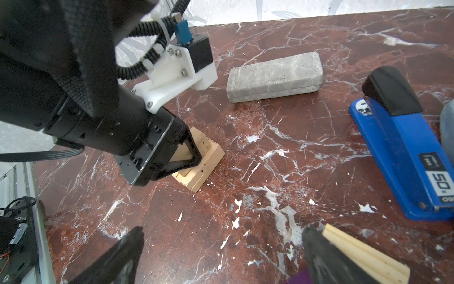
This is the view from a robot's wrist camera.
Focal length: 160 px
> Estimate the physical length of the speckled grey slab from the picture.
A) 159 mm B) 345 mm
A) 159 mm
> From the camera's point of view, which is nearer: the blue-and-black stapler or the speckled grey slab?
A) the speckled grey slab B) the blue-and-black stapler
B) the blue-and-black stapler
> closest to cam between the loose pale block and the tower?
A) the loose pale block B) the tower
A) the loose pale block
